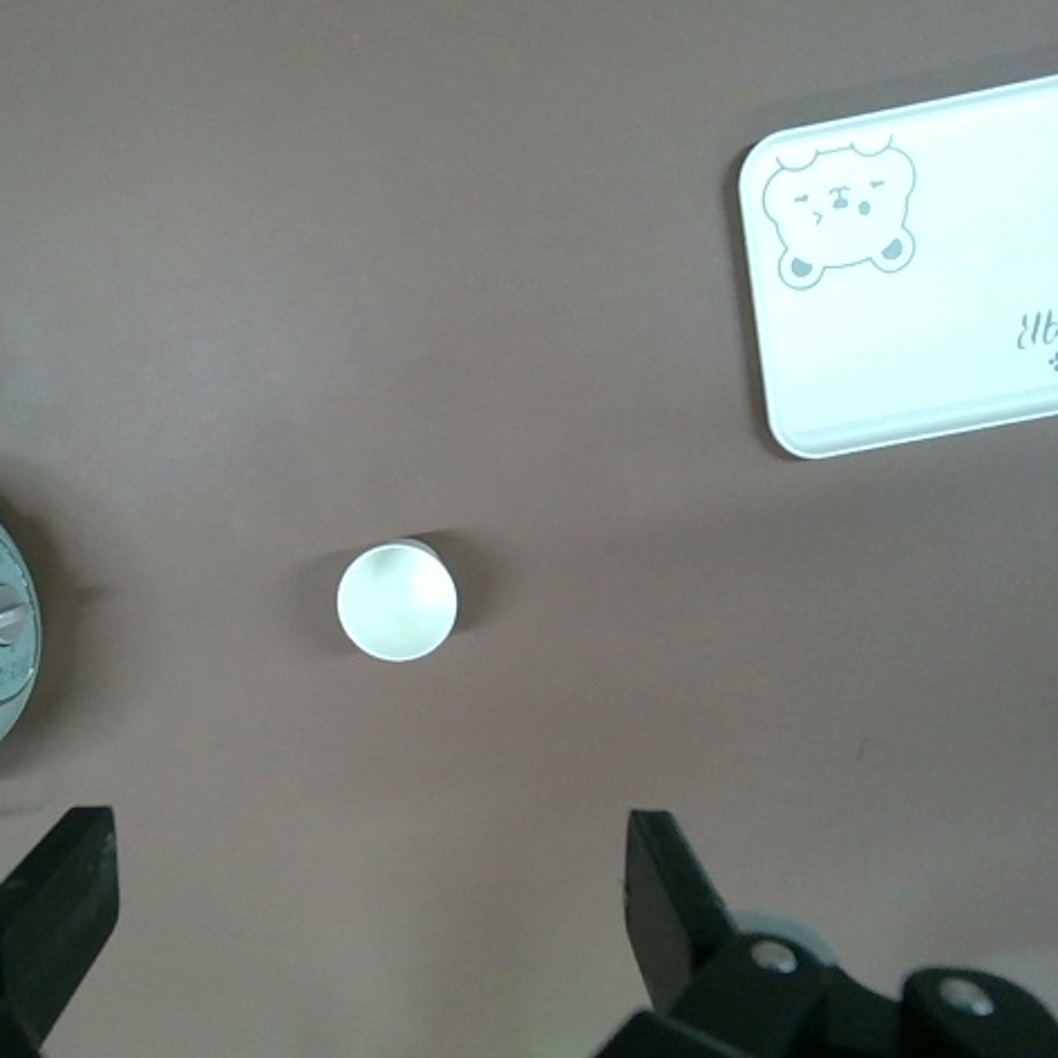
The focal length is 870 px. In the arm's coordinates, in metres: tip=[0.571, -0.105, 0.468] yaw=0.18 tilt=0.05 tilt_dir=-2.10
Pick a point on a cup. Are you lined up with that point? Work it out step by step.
Cup: pixel (397, 589)
Where the gripper would land: (435, 532)
Error right in the picture ≈ -0.025 m
Error up in the picture ≈ -0.030 m
Picture right, in the arm's axes = (cos(yaw), sin(yaw)) = (cos(0.18), sin(0.18)) = (0.984, 0.179)
Picture up, in the arm's axes = (-sin(yaw), cos(yaw)) = (-0.179, 0.984)
Move = error right × picture right + error up × picture up = -0.025 × (0.984, 0.179) + (-0.030) × (-0.179, 0.984) = (-0.019, -0.034) m
Goal = tip + move = (0.571, -0.105) + (-0.019, -0.034) = (0.552, -0.139) m
Distance to move = √((-0.019)² + (-0.034)²) = 0.039 m
Lined up (within 0.02 m)? 0.039 ≥ 0.02, so no
